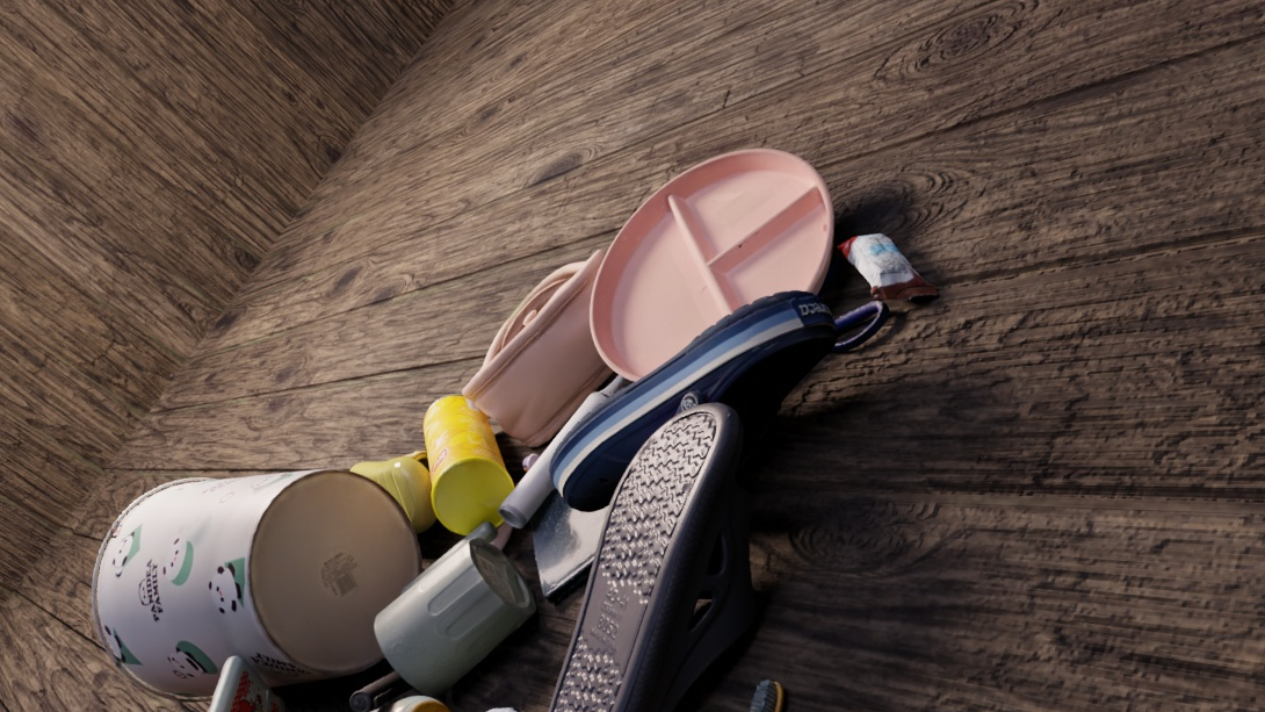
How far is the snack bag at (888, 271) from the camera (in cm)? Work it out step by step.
Edge pixels: (838, 245), (937, 295)
Actual size across the view ~ 8.0 cm
Size in pixels = sqrt((937 - 838)**2 + (295 - 245)**2) = 111 px
Focal length ~ 1060 px
Depth = focal length * actual size / size in pixels = 1060 * 8.0 / 111 = 76.4 cm
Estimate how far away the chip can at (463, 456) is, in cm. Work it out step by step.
Edge pixels: (454, 394), (493, 526)
Actual size across the view ~ 12.9 cm
Size in pixels = sqrt((493 - 454)**2 + (526 - 394)**2) = 138 px
Depth = focal length * actual size / size in pixels = 1060 * 12.9 / 138 = 99.1 cm
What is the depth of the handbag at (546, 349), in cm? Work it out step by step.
Edge pixels: (605, 252), (465, 398)
Actual size across the view ~ 20.5 cm
Size in pixels = sqrt((605 - 465)**2 + (398 - 252)**2) = 202 px
Depth = focal length * actual size / size in pixels = 1060 * 20.5 / 202 = 107.6 cm
